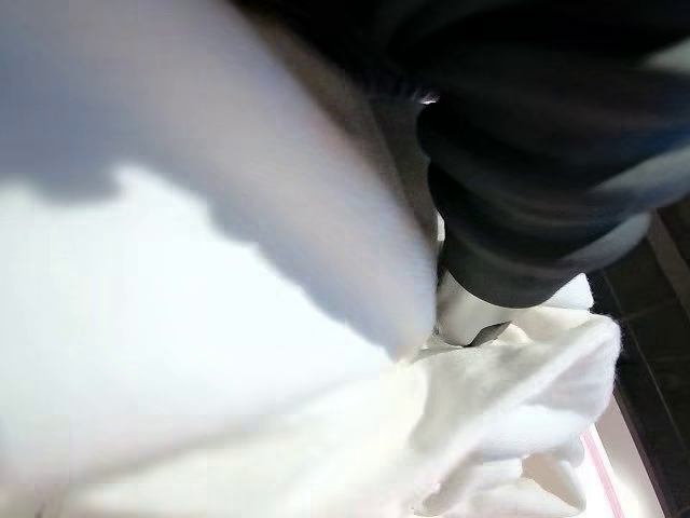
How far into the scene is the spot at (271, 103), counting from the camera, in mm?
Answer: 86mm
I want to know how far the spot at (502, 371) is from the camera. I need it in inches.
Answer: 3.0in
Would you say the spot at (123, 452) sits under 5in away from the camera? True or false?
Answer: true
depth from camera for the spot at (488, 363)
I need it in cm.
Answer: 7.9cm
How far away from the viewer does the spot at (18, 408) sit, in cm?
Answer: 10.0cm
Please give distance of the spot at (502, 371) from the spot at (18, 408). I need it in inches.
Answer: 5.4in
